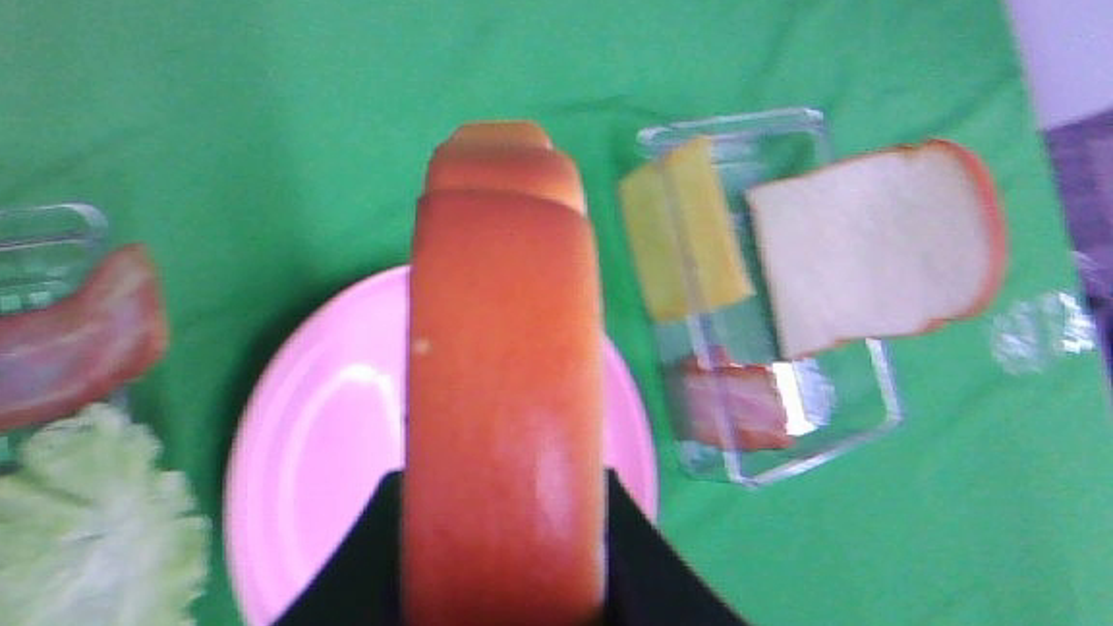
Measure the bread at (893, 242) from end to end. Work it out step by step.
Real size ≈ 13.0 cm
Edge pixels: (764, 271), (1002, 219)
Size in the image = sqrt((1002 - 764)^2 + (271 - 219)^2) = 244 px
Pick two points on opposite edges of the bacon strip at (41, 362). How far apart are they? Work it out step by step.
Real size ≈ 4.3 cm
Edge pixels: (20, 313), (65, 414)
Size in the image = sqrt((65 - 20)^2 + (414 - 313)^2) = 111 px
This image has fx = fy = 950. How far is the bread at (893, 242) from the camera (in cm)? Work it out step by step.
Distance = focal length * real size / size in the image = 950 * 13.0 / 244 = 50.6 cm
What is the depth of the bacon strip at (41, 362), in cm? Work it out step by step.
Distance = focal length * real size / size in the image = 950 * 4.3 / 111 = 36.8 cm
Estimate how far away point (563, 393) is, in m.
0.084
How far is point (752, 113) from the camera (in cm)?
61.0
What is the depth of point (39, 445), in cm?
35.4
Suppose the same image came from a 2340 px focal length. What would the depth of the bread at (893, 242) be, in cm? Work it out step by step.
Distance = focal length * real size / size in the image = 2340 * 13.0 / 244 = 124.7 cm
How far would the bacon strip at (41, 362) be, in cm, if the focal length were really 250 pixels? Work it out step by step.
Distance = focal length * real size / size in the image = 250 * 4.3 / 111 = 9.7 cm
